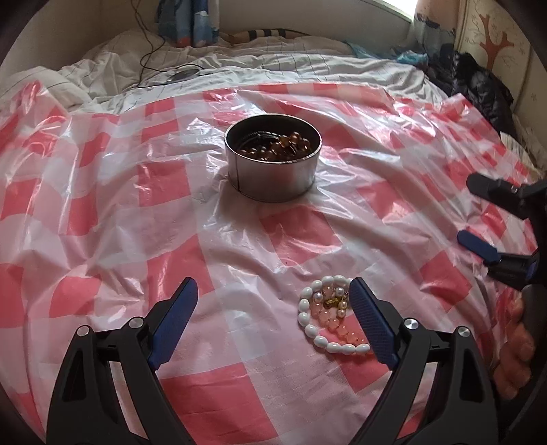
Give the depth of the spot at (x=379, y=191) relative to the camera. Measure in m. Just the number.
0.219

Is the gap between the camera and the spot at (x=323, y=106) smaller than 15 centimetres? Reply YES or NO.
NO

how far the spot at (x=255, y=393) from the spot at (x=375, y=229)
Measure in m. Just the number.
0.166

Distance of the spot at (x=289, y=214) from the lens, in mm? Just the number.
193

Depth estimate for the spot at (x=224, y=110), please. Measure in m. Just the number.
0.307

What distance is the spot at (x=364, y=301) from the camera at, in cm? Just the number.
9.1

